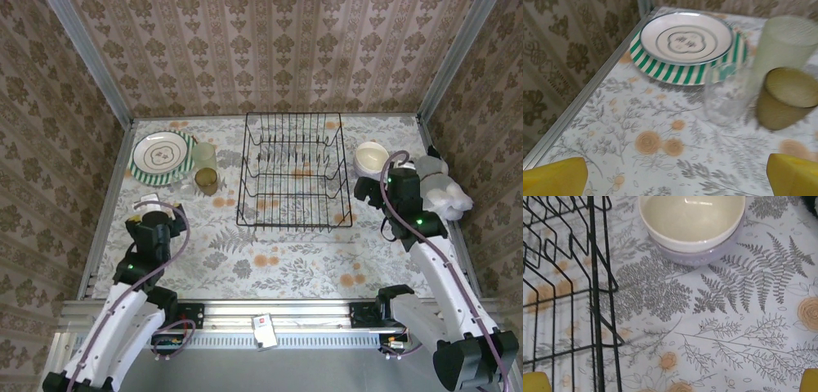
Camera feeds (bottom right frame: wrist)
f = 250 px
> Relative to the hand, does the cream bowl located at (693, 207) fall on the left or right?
right
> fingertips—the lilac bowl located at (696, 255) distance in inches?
about 7.4 in
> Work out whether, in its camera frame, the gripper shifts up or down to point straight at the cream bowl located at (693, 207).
up
